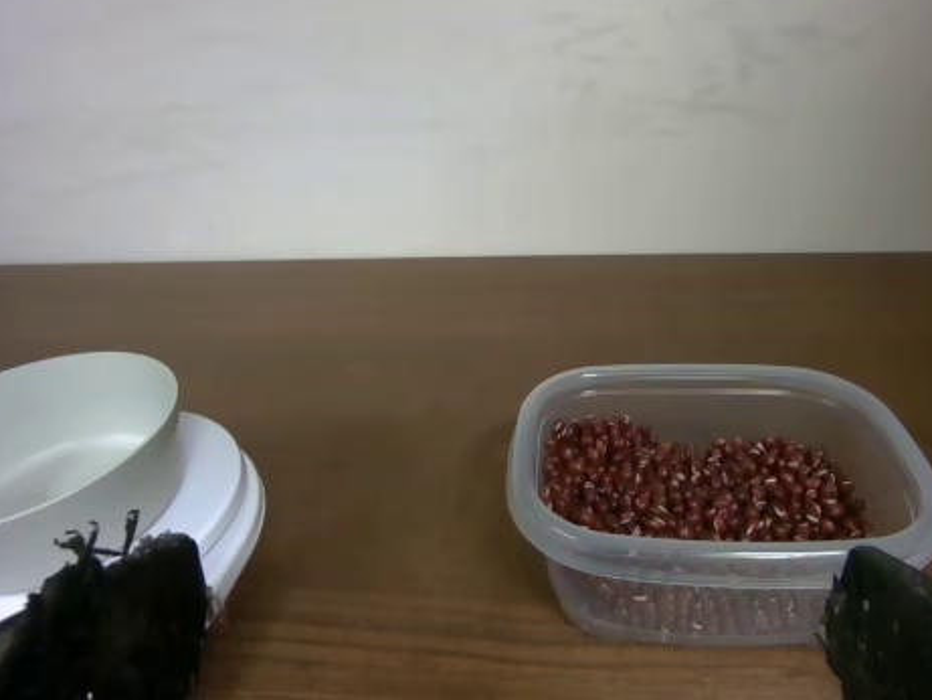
Operator: Do I correct left or right to get aligned with the white bowl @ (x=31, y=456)?
a: right
b: left
Robot: b: left
Operator: What's the forward offset of the white bowl from the fingertips along the tool axis?
a: 36.2 cm
b: 69.1 cm
c: 19.0 cm
Robot: c: 19.0 cm
